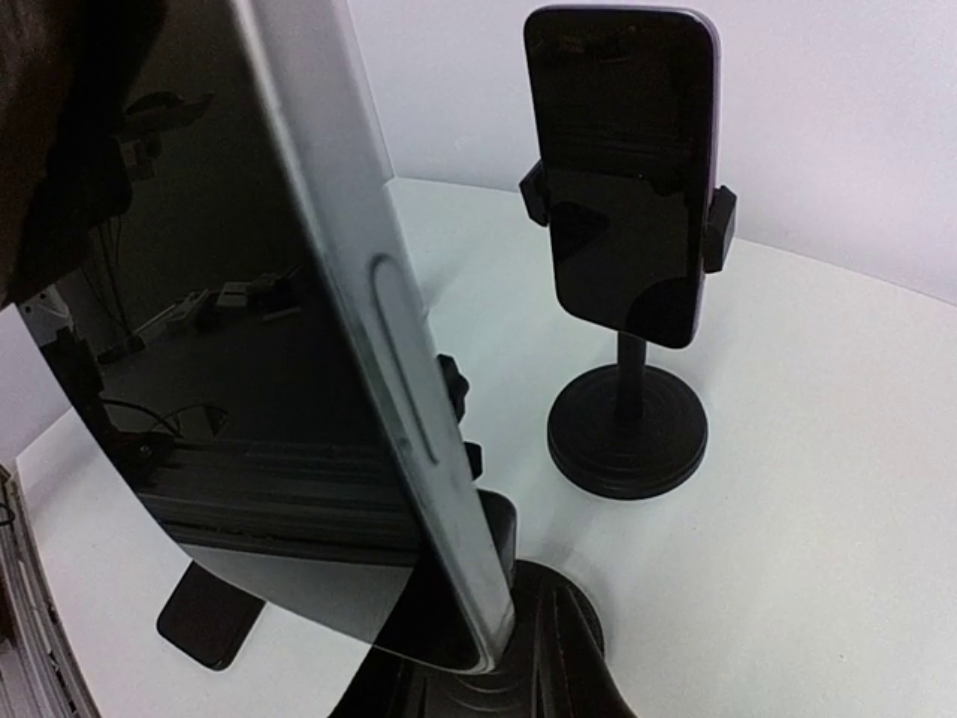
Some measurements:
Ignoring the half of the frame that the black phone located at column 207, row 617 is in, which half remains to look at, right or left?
right
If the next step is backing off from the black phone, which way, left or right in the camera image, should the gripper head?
right
